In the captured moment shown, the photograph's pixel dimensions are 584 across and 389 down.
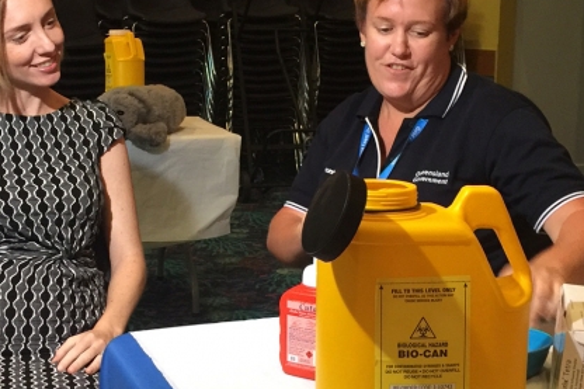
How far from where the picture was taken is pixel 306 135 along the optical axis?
6.07m

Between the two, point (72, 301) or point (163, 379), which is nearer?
point (163, 379)

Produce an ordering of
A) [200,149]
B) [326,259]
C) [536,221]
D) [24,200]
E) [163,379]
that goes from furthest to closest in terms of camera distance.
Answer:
[200,149]
[24,200]
[536,221]
[163,379]
[326,259]

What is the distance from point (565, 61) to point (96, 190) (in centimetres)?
503

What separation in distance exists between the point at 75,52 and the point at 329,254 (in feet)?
15.4

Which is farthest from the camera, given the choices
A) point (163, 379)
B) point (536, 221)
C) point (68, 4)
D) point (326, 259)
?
point (68, 4)

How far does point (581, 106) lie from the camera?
6.41 m

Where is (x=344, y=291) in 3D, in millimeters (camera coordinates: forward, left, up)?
(894, -47, -86)

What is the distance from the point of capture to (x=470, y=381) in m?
0.92

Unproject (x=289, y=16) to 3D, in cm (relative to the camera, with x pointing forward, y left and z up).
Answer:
(583, 1, 103)

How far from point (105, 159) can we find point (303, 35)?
4111mm

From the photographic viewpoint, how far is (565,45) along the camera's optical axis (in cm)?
636

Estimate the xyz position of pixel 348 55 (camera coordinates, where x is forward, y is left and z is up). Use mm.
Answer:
(6058, -339, 832)

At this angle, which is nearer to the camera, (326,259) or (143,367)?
(326,259)

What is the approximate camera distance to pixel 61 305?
67.5 inches

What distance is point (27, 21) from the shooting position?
1.89m

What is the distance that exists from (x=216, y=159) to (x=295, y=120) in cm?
299

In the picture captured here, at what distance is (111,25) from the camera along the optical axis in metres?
5.76

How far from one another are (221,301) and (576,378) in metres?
2.88

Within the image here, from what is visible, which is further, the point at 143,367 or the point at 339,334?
the point at 143,367

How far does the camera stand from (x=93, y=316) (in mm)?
1758

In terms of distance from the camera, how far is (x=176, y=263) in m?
4.34

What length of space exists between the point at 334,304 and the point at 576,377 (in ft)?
0.87
